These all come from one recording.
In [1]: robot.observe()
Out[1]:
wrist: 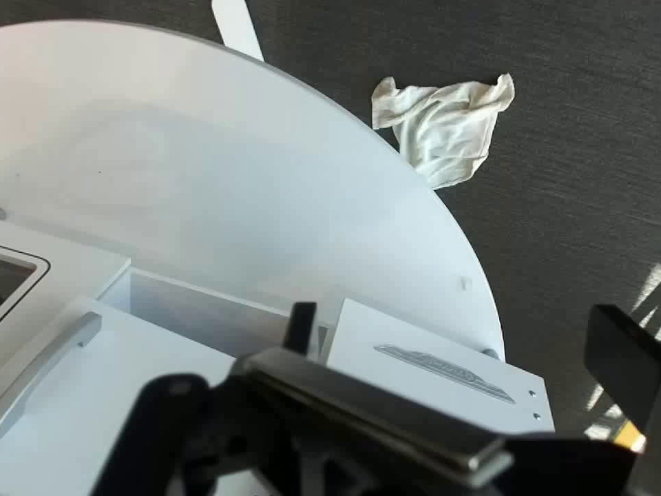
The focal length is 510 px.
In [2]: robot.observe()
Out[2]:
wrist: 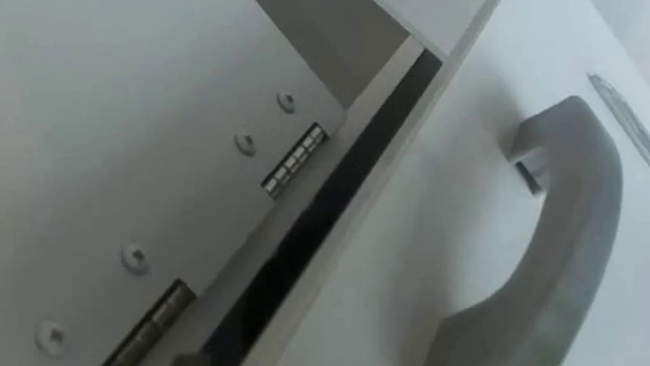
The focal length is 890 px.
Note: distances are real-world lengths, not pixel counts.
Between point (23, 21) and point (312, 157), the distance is 99 mm.
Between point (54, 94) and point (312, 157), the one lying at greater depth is point (312, 157).
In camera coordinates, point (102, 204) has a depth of 204 mm.
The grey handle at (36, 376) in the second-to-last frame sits 377 mm from the camera.
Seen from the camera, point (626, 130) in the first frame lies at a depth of 1166 mm.
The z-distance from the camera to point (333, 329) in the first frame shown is 544 mm.
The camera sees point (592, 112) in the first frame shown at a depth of 1161 mm.
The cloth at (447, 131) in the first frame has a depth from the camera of 1239 mm.
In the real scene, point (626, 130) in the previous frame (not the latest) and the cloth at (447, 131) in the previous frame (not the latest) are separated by 422 mm, point to point.
